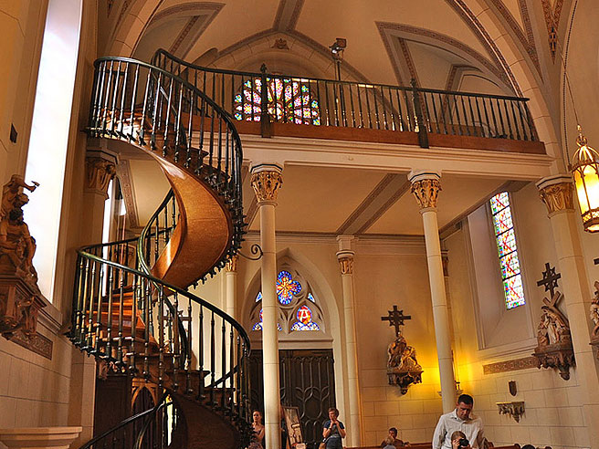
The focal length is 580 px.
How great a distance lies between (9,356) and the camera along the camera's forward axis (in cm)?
440

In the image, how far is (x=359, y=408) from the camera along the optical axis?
1196 cm

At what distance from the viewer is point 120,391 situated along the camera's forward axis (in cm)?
956

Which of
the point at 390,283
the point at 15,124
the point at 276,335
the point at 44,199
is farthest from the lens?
the point at 390,283

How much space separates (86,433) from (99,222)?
8.66 ft

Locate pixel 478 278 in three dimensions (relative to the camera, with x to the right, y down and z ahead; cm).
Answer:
(369, 113, 1206)

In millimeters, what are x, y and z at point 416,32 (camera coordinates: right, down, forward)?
(2395, -3927, 11920)

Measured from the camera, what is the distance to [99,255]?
23.6ft

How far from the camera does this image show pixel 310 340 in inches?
503

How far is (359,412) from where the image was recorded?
1193cm

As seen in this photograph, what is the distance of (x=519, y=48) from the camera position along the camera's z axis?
10142mm

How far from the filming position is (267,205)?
329 inches

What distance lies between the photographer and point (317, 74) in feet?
45.3

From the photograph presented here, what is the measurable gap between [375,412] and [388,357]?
120cm

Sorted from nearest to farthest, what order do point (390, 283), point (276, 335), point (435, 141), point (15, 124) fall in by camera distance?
point (15, 124), point (276, 335), point (435, 141), point (390, 283)

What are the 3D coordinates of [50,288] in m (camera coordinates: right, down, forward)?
(-2.67, 0.69, 6.13)

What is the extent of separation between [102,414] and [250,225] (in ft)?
15.7

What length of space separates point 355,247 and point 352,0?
17.2 feet

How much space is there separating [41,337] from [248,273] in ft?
23.7

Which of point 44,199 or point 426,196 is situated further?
point 426,196

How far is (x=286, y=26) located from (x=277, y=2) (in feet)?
2.74

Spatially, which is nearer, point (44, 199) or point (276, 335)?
point (44, 199)

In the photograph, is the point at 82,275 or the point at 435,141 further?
the point at 435,141
